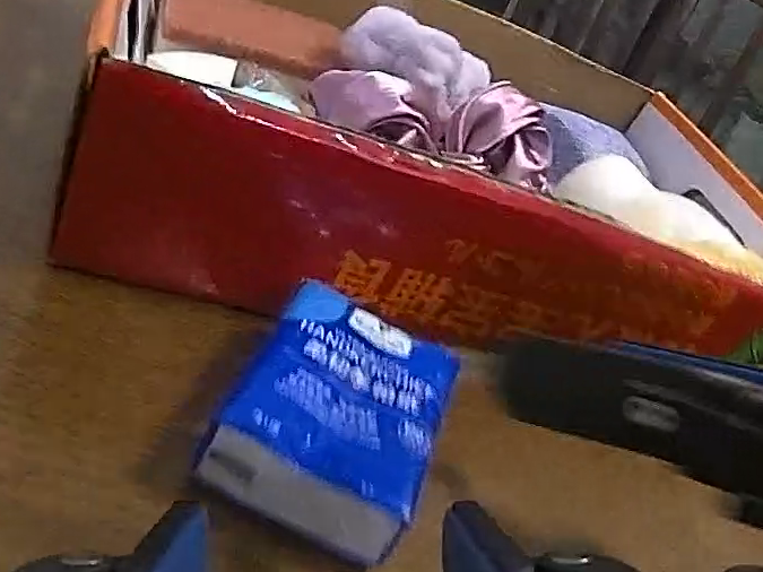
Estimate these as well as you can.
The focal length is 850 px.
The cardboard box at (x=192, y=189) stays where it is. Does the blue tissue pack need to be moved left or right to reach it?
left

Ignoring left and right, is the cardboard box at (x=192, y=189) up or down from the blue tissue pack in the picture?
up

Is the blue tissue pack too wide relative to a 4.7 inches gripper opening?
no

